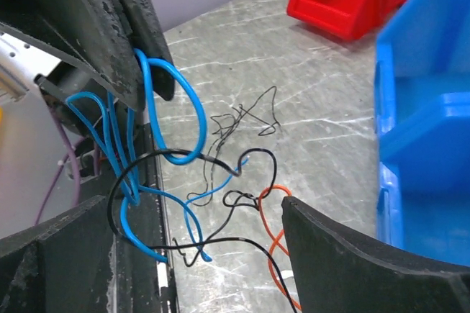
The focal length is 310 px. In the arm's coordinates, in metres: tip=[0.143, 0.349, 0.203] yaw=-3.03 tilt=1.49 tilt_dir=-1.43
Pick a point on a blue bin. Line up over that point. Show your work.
Blue bin: at (440, 47)
Spot straight below the gripper: (193, 203)
Error right in the picture ≈ 0.216 m
Error up in the picture ≈ 0.218 m
Picture right, in the arm's axes = (cos(yaw), sin(yaw)) = (cos(-3.03), sin(-3.03)) = (-0.994, -0.111)
Picture up, in the arm's axes = (-sin(yaw), cos(yaw)) = (0.111, -0.994)
Move = error right × picture right + error up × picture up = 0.216 × (-0.994, -0.111) + 0.218 × (0.111, -0.994) = (-0.191, -0.241) m
New position = tip + move = (0.143, 0.349) + (-0.191, -0.241) = (-0.048, 0.108) m
Distance to move = √((-0.191)² + (-0.241)²) = 0.308 m
Lined up already (within 0.02 m)? 0.308 ≥ 0.02, so no
